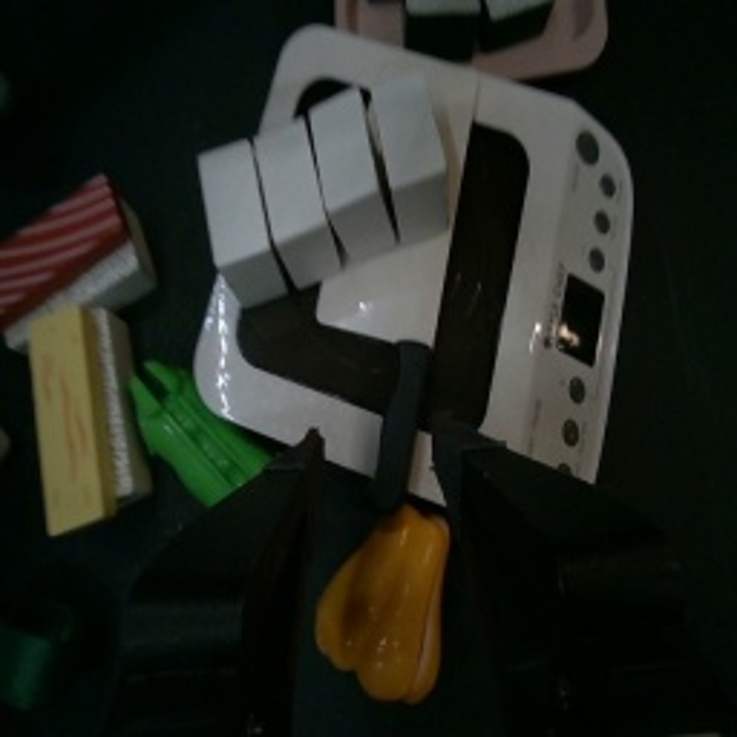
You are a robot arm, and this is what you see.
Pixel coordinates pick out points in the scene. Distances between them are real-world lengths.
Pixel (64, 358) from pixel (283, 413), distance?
0.112 meters
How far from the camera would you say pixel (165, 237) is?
0.261 meters
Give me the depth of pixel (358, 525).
0.229 meters
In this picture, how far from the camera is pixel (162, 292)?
0.256 meters
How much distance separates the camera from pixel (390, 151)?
0.195 meters
